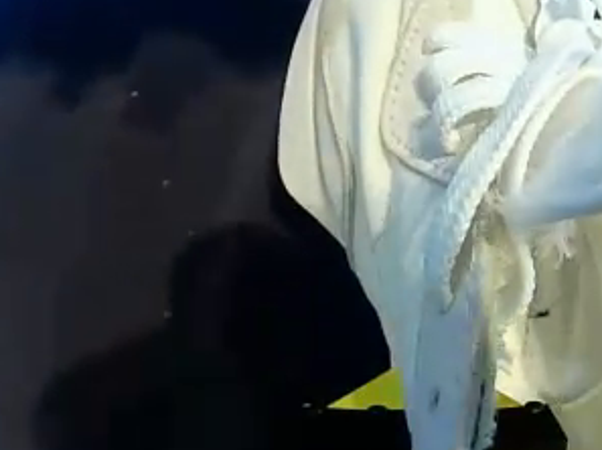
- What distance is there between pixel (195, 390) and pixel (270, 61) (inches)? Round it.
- ~7 in.
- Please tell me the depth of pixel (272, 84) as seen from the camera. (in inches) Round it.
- ~9 in.
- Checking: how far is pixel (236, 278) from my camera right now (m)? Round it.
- ~0.22 m.
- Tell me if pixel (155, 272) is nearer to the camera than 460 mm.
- Yes.
